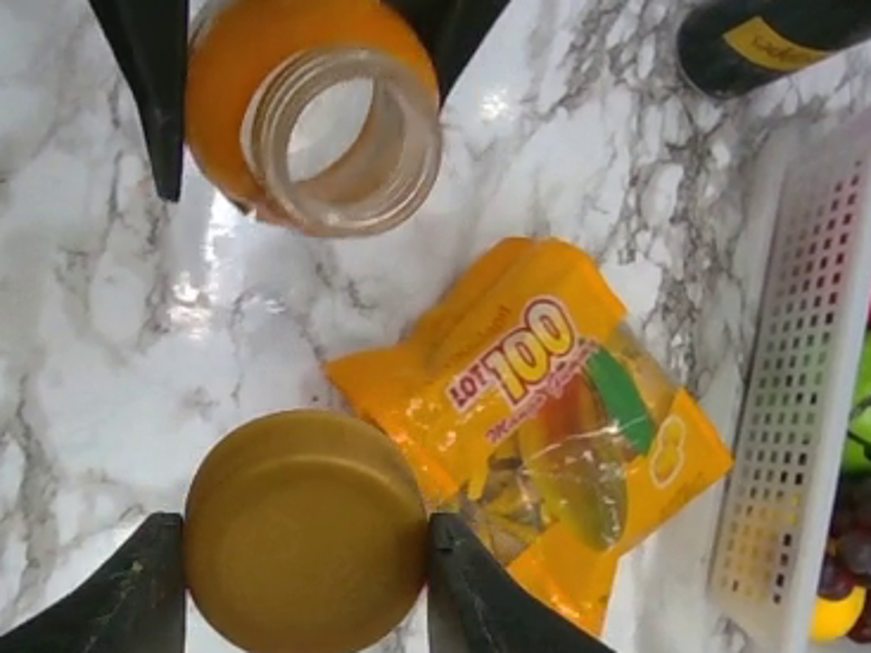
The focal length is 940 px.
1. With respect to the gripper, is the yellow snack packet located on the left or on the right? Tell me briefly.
From what I can see, right.
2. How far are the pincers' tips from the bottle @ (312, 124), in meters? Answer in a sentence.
I estimate 0.094 m.
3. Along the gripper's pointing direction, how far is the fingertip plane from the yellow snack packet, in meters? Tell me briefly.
0.192 m.
